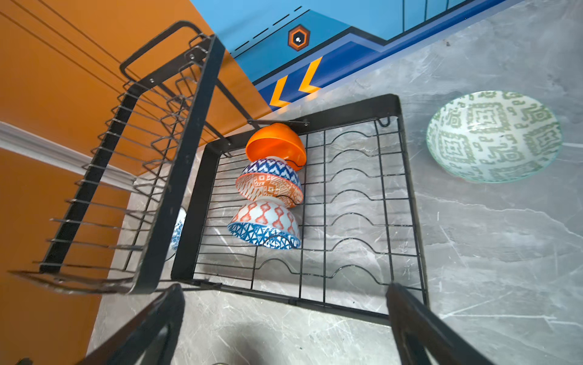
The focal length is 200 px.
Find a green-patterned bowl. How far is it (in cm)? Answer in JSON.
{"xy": [495, 136], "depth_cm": 27.6}
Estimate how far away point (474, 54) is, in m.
0.34
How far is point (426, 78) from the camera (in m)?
0.36
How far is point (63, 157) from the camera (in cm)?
61.5
